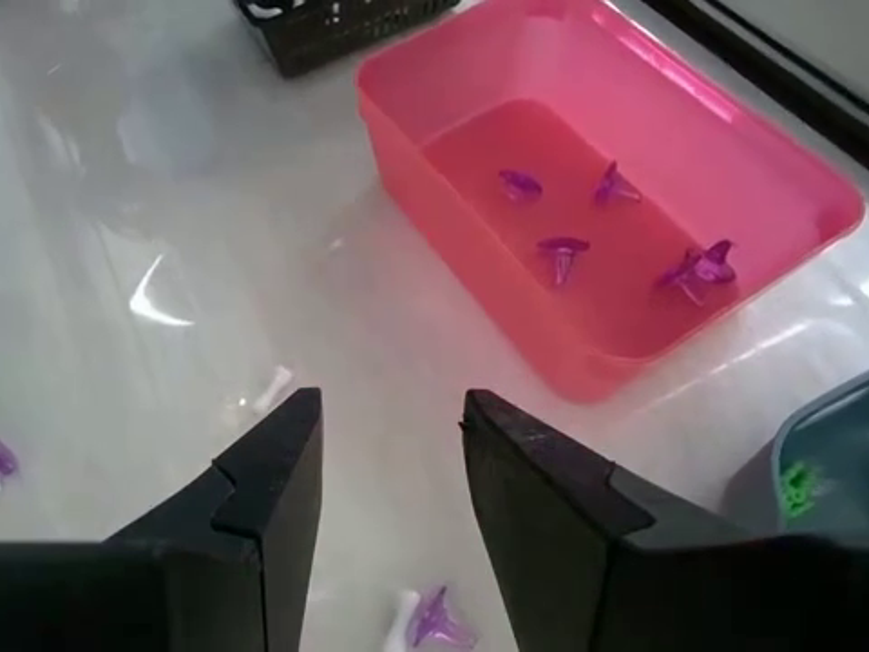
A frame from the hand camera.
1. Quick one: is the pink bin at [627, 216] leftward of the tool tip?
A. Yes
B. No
B. No
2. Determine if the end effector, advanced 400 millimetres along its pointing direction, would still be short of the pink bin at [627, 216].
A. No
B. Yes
A. No
